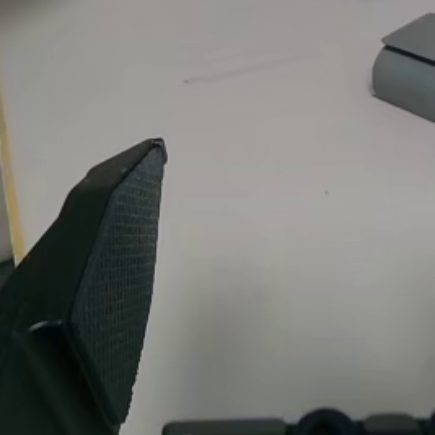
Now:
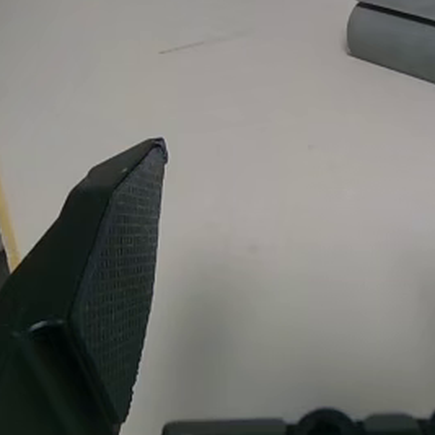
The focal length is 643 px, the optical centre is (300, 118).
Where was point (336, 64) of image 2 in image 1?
[359, 105]
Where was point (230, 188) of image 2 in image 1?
[244, 231]
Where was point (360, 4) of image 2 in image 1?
[387, 46]
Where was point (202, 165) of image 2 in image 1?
[218, 205]
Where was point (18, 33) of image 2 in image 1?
[49, 54]
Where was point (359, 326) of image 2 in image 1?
[363, 391]
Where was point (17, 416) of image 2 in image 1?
on the gripper
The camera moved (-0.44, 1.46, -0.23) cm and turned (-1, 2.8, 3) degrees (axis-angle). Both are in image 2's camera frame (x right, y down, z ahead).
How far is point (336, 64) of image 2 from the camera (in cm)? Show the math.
Same point in image 1: (359, 105)
Lens distortion: small
Without the rotation = (359, 105) rotated by (1, -2.8, -3) degrees = (326, 92)
Parallax in y = 92 - 64 = 28 px
Pixels from centre = 92 - 118 = -26 px
Depth = (focal length · move down - pixels from centre · move ahead) / parallax = (643 · 1.46 - (-26) · (-0.23)) / 28 = (938.78 - 5.98) / 28 = 932.8 / 28 = 33.3 cm
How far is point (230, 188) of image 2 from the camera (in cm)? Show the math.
Same point in image 1: (244, 231)
Lens distortion: small
Without the rotation = (244, 231) rotated by (1, -2.8, -3) degrees = (218, 224)
Parallax in y = 224 - 188 = 36 px
Pixels from centre = 224 - 118 = 106 px
Depth = (focal length · move down - pixels from centre · move ahead) / parallax = (643 · 1.46 - 106 · (-0.23)) / 36 = (938.78 - (-24.38)) / 36 = 963.16 / 36 = 26.8 cm
